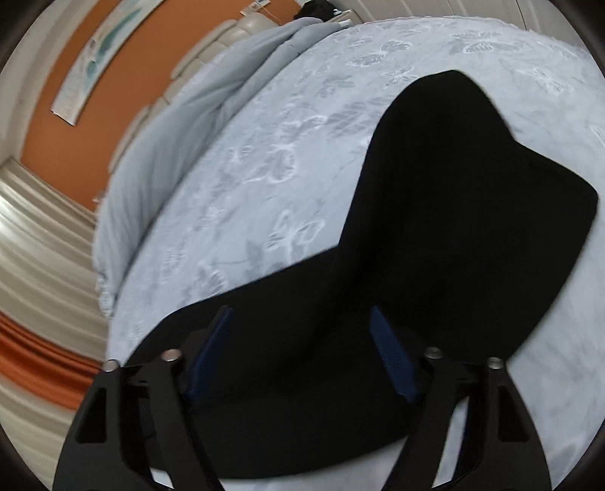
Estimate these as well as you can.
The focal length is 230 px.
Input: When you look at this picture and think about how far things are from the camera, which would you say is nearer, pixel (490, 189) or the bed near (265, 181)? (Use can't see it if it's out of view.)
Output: pixel (490, 189)
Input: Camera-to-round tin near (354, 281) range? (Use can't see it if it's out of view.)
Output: can't see it
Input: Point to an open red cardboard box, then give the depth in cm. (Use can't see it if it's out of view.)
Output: can't see it
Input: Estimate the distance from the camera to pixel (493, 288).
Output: approx. 9.4 cm
